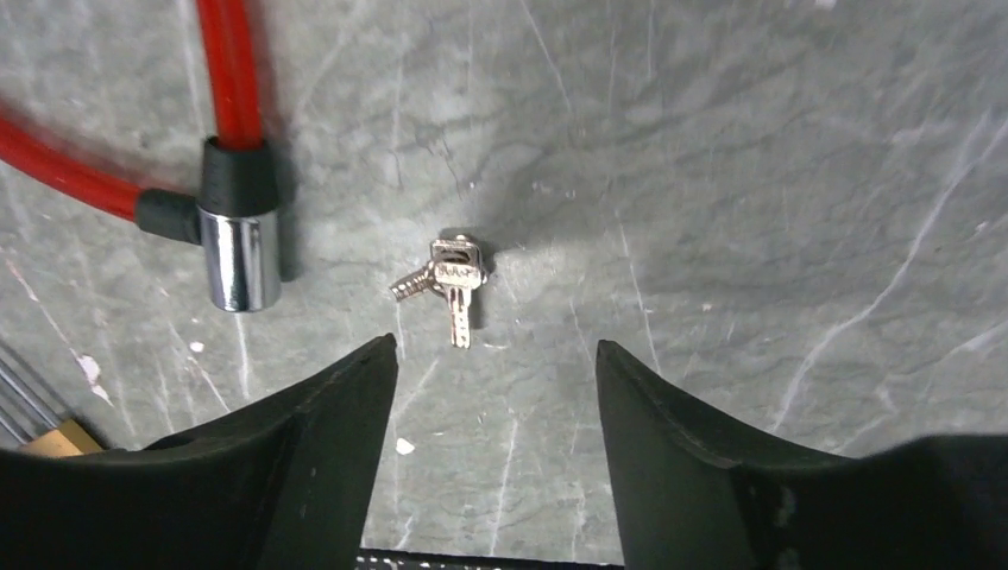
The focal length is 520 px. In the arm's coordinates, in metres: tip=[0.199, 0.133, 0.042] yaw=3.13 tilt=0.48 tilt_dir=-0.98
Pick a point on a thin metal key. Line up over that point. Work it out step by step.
Thin metal key: pixel (460, 272)
Where the gripper would land: (525, 292)
Gap right in the image: about -0.023 m
Gap up in the image: about 0.006 m
Image right, in the arm's axes = (cos(yaw), sin(yaw)) = (cos(3.13), sin(3.13)) = (-1.000, 0.012)
Image up, in the arm's axes = (-sin(yaw), cos(yaw)) = (-0.012, -1.000)
Move = gap right * image right + gap up * image up = -0.023 * (-1.000, 0.012) + 0.006 * (-0.012, -1.000) = (0.023, -0.006) m
Goal = tip + move = (0.199, 0.133) + (0.023, -0.006) = (0.222, 0.127) m
Distance to move = sqrt(0.023^2 + (-0.006)^2) = 0.024 m
Lined up before moving (within 0.02 m)? 0.024 >= 0.02, so no
